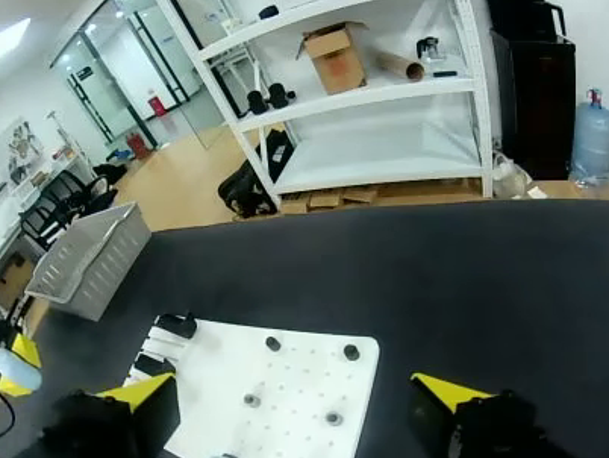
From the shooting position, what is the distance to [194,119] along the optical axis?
3.22 meters

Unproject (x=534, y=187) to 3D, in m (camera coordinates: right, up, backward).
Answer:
(1.090, 0.236, -1.241)

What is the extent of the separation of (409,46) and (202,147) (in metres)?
2.50

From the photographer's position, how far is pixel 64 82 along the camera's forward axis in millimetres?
3158

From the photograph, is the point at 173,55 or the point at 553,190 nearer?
the point at 553,190

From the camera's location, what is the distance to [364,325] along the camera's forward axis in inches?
11.30

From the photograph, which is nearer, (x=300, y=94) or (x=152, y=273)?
(x=152, y=273)

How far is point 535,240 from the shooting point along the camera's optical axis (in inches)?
10.92

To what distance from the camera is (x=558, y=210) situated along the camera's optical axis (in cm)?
29.0

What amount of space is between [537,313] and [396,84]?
114.8 cm

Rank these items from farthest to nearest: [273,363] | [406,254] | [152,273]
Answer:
[152,273] > [406,254] > [273,363]

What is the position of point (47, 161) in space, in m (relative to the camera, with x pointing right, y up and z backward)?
(-3.645, 1.111, -3.439)

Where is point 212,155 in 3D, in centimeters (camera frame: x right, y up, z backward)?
(-87.7, 72.6, -296.8)

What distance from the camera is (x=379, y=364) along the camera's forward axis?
0.25m

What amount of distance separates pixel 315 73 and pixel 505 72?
980mm

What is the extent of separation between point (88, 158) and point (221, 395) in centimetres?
495.4

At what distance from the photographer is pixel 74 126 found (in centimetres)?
353.8

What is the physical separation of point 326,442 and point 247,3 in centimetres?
188.1

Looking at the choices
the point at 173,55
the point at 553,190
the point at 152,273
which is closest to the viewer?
the point at 152,273

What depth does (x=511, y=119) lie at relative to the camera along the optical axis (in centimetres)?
120.0

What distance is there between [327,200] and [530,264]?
1.43m

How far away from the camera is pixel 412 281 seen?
303 millimetres

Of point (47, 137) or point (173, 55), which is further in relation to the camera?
point (47, 137)
